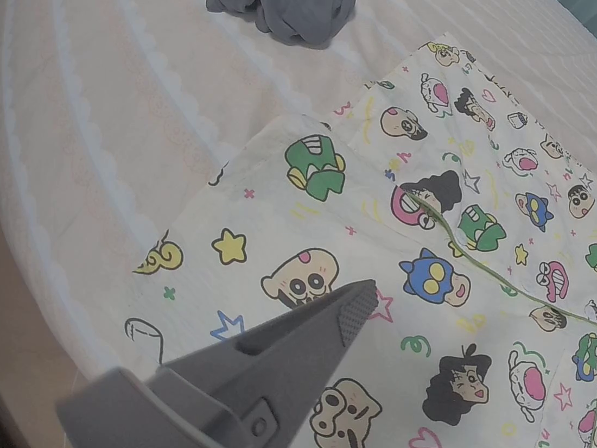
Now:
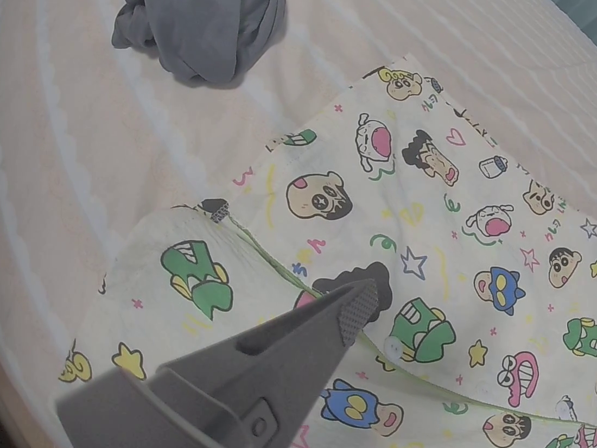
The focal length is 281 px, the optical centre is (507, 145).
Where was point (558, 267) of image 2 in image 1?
[577, 201]
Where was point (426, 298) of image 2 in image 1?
[482, 205]
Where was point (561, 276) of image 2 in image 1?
[581, 208]
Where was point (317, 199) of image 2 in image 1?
[404, 123]
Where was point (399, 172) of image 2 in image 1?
[454, 116]
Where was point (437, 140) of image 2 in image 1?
[477, 97]
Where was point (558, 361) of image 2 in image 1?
[582, 274]
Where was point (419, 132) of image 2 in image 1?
[464, 89]
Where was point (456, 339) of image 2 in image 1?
[506, 236]
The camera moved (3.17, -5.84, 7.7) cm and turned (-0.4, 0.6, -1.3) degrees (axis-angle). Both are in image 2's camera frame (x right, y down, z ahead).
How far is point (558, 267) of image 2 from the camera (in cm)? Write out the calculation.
Same point in image 1: (577, 201)
Lens distortion: too large to triangulate
Depth by eye ≈ 29.5 cm
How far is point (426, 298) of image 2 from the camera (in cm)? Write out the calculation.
Same point in image 1: (482, 205)
Lens distortion: too large to triangulate
Depth by eye ≈ 18.9 cm
